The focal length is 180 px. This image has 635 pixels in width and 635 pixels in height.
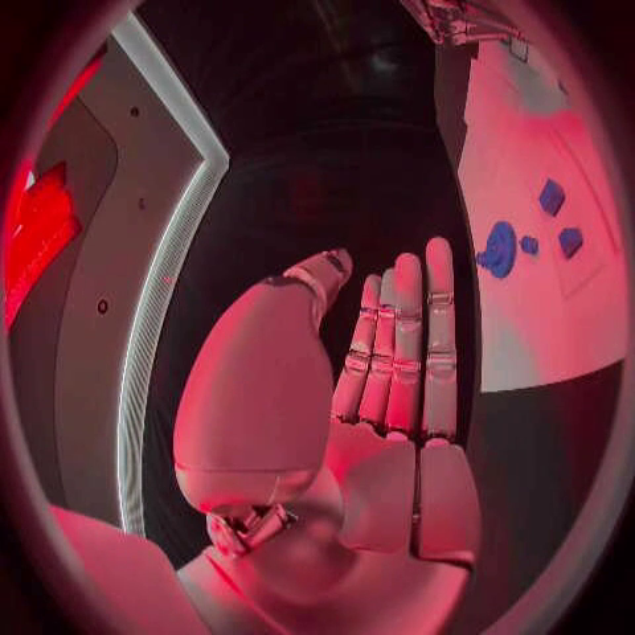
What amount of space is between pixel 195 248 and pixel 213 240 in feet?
0.945

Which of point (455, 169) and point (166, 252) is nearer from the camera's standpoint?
point (455, 169)

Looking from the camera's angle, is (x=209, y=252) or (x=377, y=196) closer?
(x=377, y=196)

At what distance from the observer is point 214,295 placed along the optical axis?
97.8cm

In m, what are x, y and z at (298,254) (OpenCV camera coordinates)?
(-0.092, -0.220, 0.767)

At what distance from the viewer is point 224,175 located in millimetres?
1289

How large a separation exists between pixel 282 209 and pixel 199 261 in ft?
2.517

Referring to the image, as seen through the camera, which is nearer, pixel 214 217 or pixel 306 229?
pixel 306 229

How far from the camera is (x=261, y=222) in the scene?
91.5 centimetres

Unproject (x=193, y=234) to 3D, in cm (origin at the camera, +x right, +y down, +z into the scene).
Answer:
(-110.3, -58.4, 129.9)

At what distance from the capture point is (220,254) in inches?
40.57

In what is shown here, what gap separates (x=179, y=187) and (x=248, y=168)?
70.8 centimetres

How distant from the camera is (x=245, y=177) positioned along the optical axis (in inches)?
43.39

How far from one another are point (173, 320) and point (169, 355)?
0.737ft

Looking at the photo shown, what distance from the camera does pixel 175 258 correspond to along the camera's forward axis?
1238 millimetres

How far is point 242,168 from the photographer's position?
1160 mm

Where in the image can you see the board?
(543, 319)

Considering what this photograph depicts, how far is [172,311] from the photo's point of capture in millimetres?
1219
